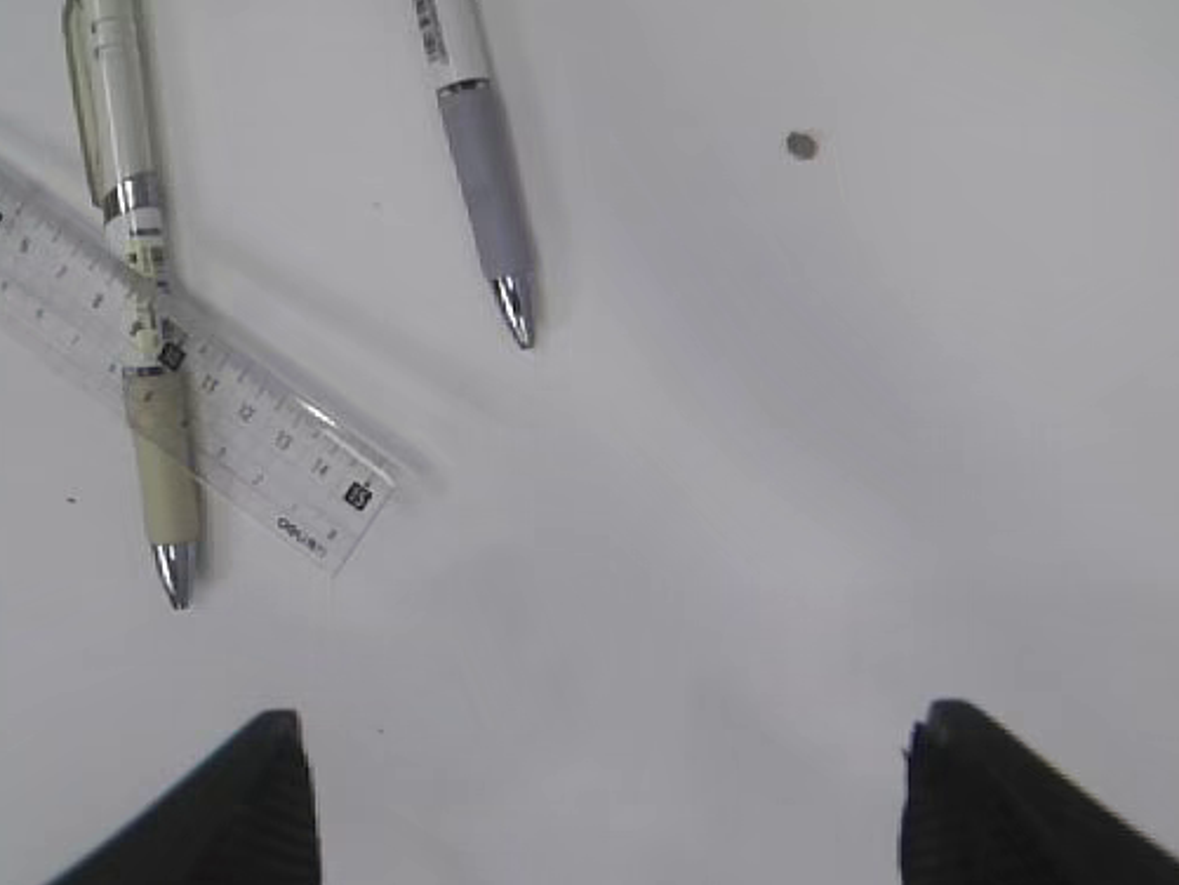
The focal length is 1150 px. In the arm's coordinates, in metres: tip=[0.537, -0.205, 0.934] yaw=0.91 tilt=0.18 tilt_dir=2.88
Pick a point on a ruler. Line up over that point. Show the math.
Ruler: pixel (10, 245)
Going straight down, the gripper lands at: (636, 447)
Offset right in the picture ≈ -0.136 m
Offset up in the picture ≈ 0.044 m
Picture right, in the arm's axes = (cos(yaw), sin(yaw)) = (cos(0.91), sin(0.91)) = (0.614, 0.790)
Picture up, in the arm's axes = (-sin(yaw), cos(yaw)) = (-0.790, 0.614)
Move = offset right × picture right + offset up × picture up = -0.136 × (0.614, 0.790) + 0.044 × (-0.790, 0.614) = (-0.118, -0.080) m
New position = tip + move = (0.537, -0.205) + (-0.118, -0.080) = (0.419, -0.285) m
Distance to move = √((-0.118)² + (-0.080)²) = 0.143 m
Lined up to begin with (within 0.02 m)? 0.143 ≥ 0.02, so no
